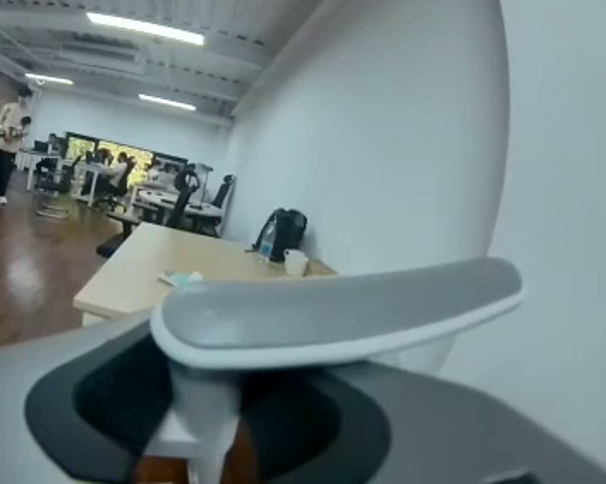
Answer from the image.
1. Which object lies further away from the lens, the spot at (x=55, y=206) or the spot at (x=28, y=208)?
spot at (x=55, y=206)
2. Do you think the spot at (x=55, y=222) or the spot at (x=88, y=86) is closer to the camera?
spot at (x=55, y=222)
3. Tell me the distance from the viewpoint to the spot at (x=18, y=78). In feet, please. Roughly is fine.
8
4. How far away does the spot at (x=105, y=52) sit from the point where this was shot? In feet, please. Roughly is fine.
9
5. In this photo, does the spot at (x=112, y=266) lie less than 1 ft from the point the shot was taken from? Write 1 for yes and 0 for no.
0
